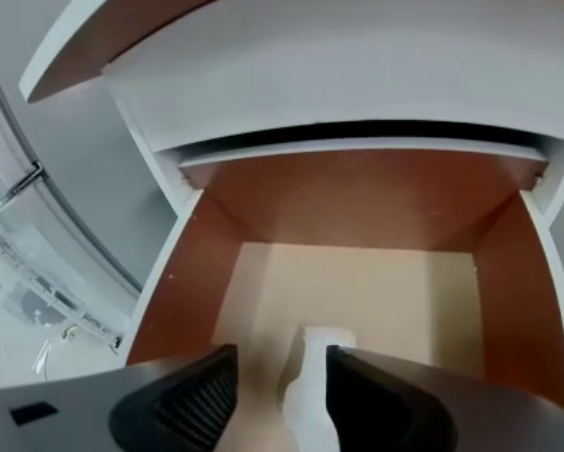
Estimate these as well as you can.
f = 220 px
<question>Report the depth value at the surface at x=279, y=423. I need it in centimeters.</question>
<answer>15.2 cm</answer>
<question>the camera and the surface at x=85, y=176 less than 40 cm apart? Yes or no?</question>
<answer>Yes</answer>
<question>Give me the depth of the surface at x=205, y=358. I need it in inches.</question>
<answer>2.9 in</answer>
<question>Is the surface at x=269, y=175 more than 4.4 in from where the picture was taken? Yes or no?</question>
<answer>Yes</answer>
